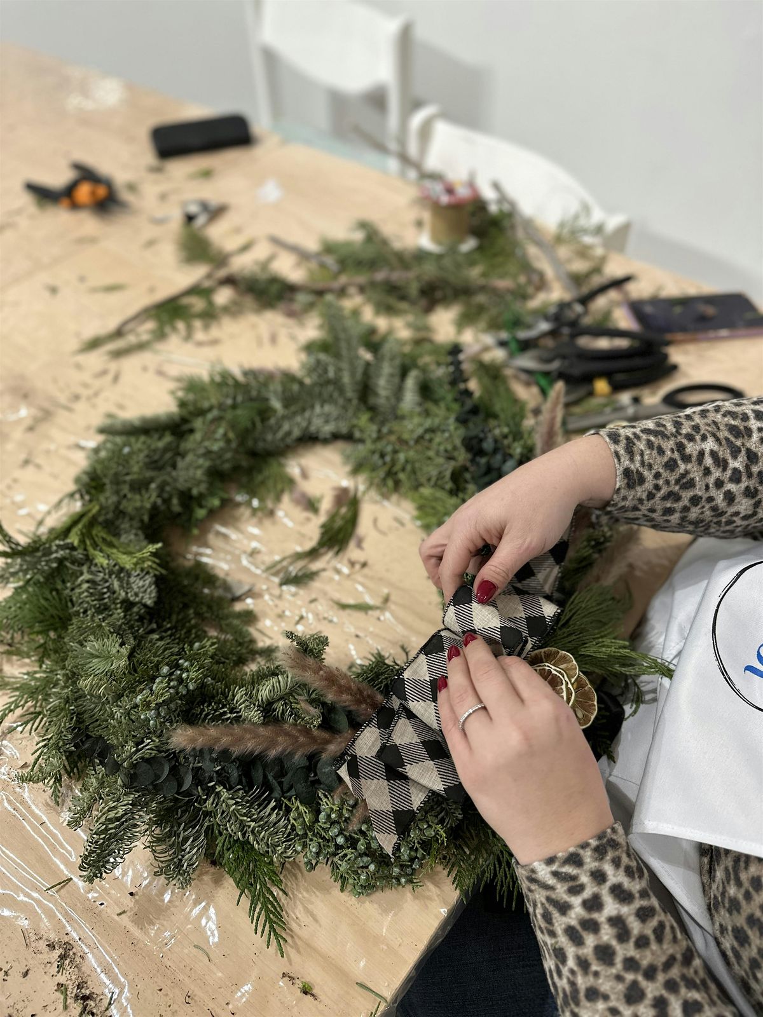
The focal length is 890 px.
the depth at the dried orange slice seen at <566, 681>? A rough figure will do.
Approximately 0.58 m
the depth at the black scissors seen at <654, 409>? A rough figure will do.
Approximately 0.80 m
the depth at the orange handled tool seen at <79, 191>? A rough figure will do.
Approximately 1.05 m
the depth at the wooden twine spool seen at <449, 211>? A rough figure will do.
Approximately 0.97 m
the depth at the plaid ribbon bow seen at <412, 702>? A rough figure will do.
Approximately 0.60 m
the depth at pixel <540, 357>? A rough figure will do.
Approximately 0.84 m
